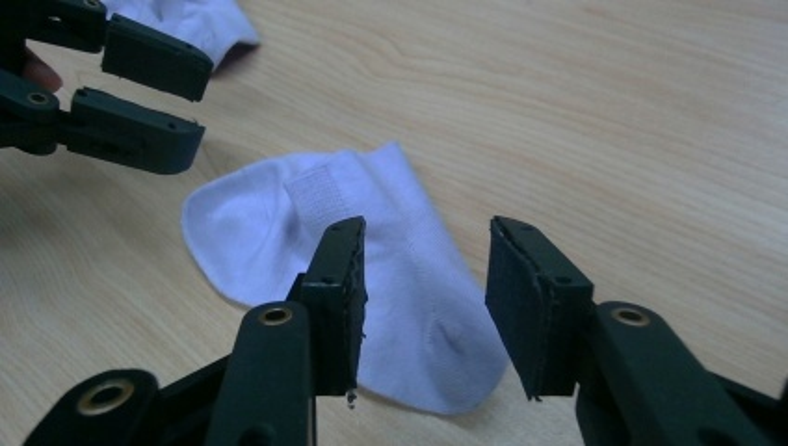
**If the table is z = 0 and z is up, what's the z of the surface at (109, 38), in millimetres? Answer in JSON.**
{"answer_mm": 59}

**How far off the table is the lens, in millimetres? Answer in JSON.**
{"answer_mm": 140}

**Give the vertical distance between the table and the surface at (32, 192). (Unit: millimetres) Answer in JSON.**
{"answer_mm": 0}

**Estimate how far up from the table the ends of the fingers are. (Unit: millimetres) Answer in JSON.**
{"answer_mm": 44}

